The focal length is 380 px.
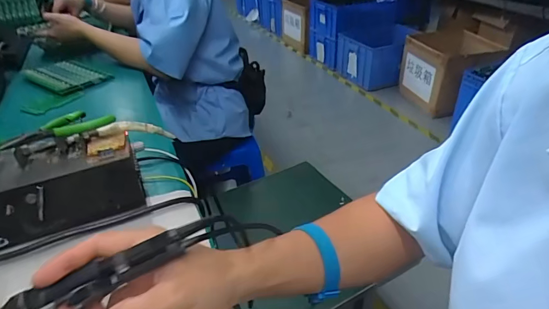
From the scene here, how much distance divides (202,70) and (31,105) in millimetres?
393

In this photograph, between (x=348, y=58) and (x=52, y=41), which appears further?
(x=348, y=58)

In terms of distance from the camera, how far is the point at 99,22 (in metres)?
1.072

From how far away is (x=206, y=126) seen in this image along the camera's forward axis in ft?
3.280

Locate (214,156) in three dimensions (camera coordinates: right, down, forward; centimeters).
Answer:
(-17.2, 0.5, 108.0)

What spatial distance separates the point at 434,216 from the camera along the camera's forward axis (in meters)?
0.353

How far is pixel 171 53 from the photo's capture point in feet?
2.659

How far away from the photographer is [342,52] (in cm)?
268.4

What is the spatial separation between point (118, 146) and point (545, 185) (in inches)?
15.50

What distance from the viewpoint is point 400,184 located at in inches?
16.35

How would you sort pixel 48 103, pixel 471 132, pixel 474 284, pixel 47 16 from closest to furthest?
pixel 474 284
pixel 471 132
pixel 48 103
pixel 47 16

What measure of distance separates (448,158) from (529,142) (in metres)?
0.084

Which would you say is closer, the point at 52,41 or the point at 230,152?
the point at 52,41

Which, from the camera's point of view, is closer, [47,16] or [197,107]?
[47,16]

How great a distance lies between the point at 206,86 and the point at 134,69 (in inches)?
8.10

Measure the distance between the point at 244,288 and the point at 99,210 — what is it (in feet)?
0.695

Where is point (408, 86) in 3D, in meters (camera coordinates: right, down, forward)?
(0.859, -0.434, 2.404)

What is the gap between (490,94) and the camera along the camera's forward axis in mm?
304

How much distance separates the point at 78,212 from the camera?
417 millimetres

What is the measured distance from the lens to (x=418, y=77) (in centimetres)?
231.2

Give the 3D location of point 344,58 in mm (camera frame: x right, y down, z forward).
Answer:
(495, -677, 2665)

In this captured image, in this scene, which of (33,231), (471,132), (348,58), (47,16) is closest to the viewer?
(471,132)

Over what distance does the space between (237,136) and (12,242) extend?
2.364 feet
